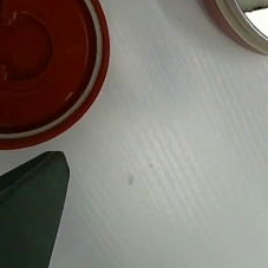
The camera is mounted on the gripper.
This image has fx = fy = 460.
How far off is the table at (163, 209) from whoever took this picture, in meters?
Somewhere near 0.308m.

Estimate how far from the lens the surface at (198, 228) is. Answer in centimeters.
31.4cm, roughly.

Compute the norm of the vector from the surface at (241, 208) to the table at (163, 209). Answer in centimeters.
They're about 5.5cm apart.

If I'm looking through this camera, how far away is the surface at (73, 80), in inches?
Depth: 10.8in.

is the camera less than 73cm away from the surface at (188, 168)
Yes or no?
Yes.

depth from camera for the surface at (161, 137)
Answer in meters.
It's roughly 0.297m from the lens.

